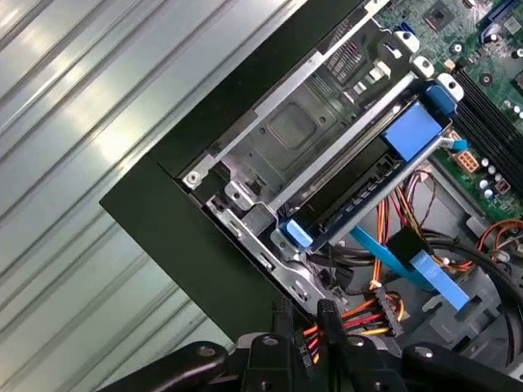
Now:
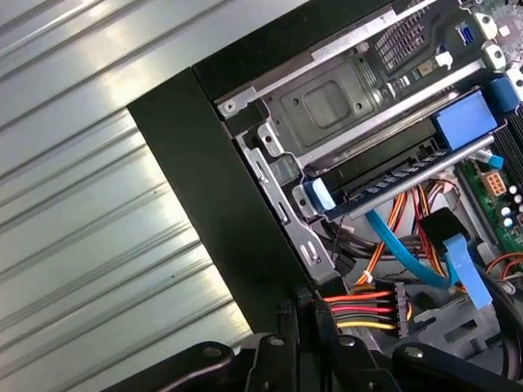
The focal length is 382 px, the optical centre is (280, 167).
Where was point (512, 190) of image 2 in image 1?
[485, 162]
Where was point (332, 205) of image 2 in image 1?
[310, 241]
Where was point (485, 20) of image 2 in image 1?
[406, 37]
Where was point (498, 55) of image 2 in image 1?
[426, 65]
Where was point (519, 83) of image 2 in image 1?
[452, 85]
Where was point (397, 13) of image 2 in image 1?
[323, 52]
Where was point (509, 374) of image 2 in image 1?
[515, 344]
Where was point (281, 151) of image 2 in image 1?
[251, 203]
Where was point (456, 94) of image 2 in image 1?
[398, 107]
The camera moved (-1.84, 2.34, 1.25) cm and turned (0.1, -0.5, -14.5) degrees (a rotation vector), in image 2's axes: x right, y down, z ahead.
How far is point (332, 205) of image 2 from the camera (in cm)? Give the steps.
In image 1: (310, 241)
Lens distortion: small
Without the rotation = (310, 241) rotated by (-0.1, 0.5, 14.5) degrees = (294, 247)
Disparity in y = 247 − 205 = 42 px
Pixels from centre = 247 − 167 = 80 px
Depth = (focal length × move down − pixels from centre × move ahead) ÷ disparity = (382 × 2.34 − 80 × 1.25) ÷ 42 = (893.88 − 100) ÷ 42 = 793.88 ÷ 42 = 18.9 cm
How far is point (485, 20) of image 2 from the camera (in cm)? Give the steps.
In image 1: (406, 37)
Lens distortion: small
Without the rotation = (406, 37) rotated by (-0.1, 0.5, 14.5) degrees = (438, 74)
Disparity in y = 74 − 20 = 54 px
Pixels from centre = 74 − 167 = -93 px
Depth = (focal length × move down − pixels from centre × move ahead) ÷ disparity = (382 × 2.34 − (-93) × 1.25) ÷ 54 = (893.88 − (-116.25)) ÷ 54 = 1010.13 ÷ 54 = 18.7 cm
